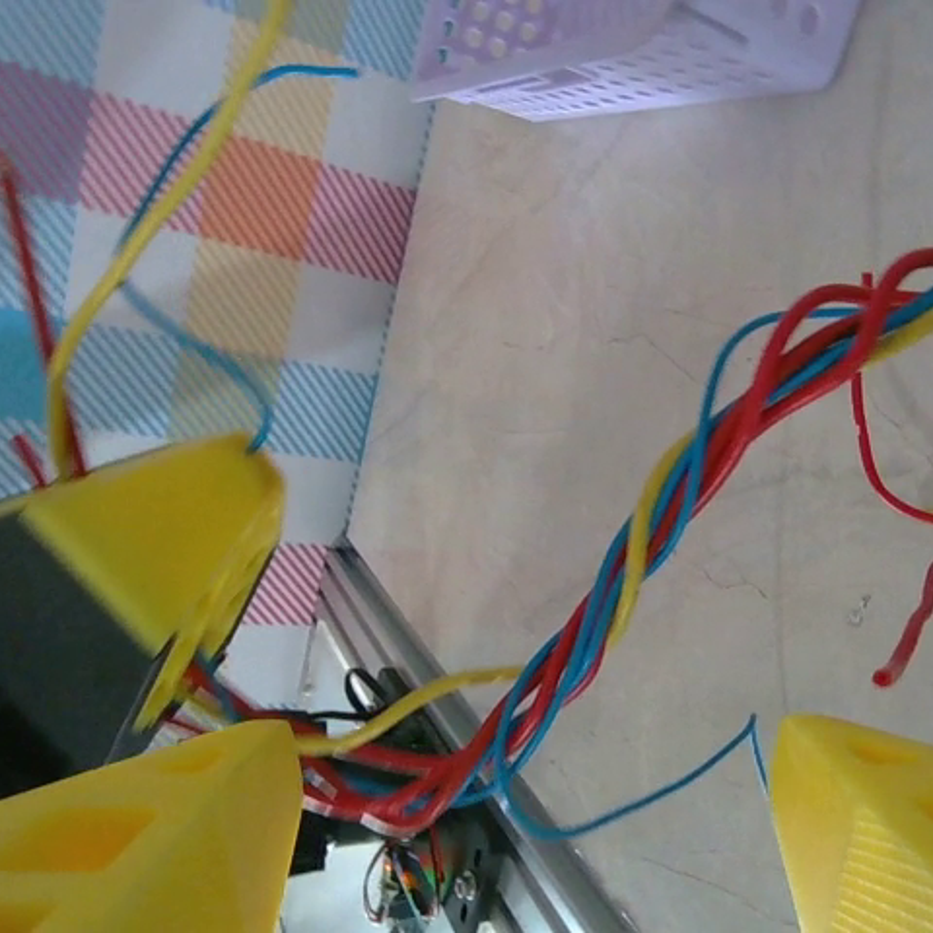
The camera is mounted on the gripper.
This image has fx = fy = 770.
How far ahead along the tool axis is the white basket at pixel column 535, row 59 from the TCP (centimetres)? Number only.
27.2
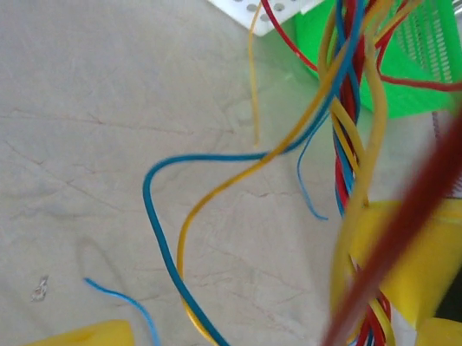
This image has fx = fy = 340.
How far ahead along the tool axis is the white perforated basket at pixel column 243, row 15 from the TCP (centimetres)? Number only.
24.9
